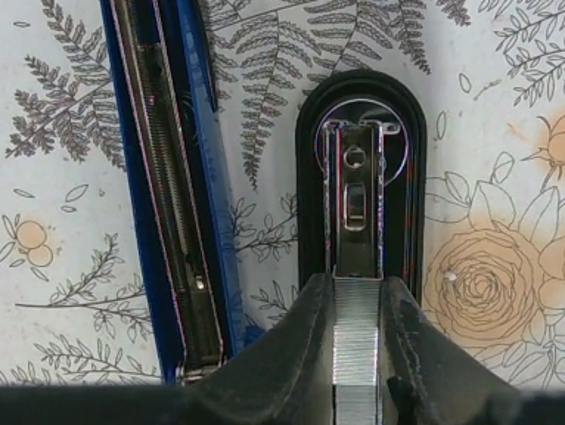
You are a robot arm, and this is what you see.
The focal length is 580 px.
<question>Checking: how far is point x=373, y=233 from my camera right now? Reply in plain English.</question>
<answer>From where the picture was taken, point x=373, y=233 is about 14.8 cm away.</answer>
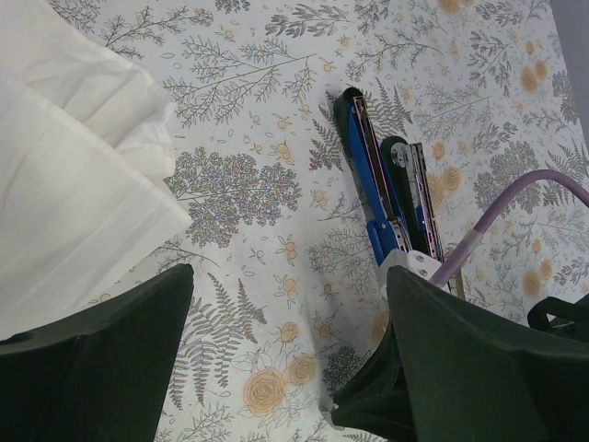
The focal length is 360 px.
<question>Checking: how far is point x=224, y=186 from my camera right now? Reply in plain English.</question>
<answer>From where the picture was taken, point x=224, y=186 is about 32.3 cm away.</answer>
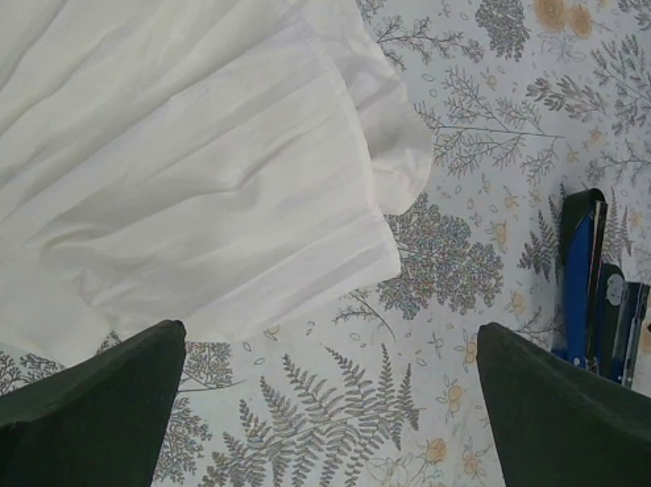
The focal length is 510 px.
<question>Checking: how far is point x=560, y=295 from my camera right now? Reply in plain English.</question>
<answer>From where the picture was taken, point x=560, y=295 is about 43.3 cm away.</answer>
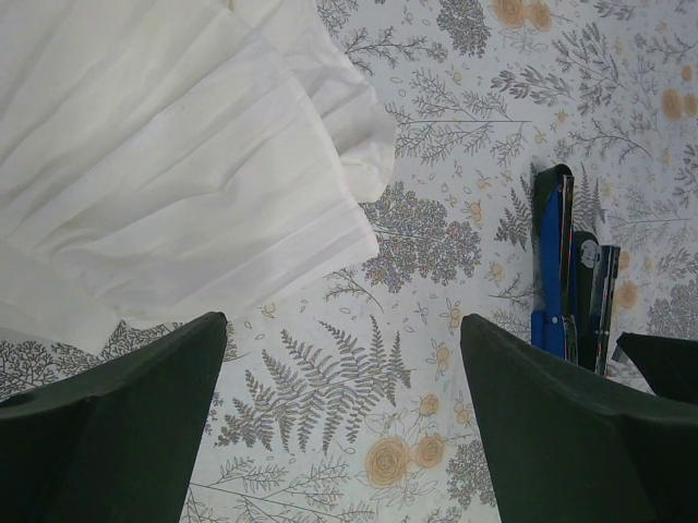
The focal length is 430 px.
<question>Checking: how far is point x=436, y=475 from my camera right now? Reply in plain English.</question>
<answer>From where the picture was taken, point x=436, y=475 is about 35.9 cm away.</answer>
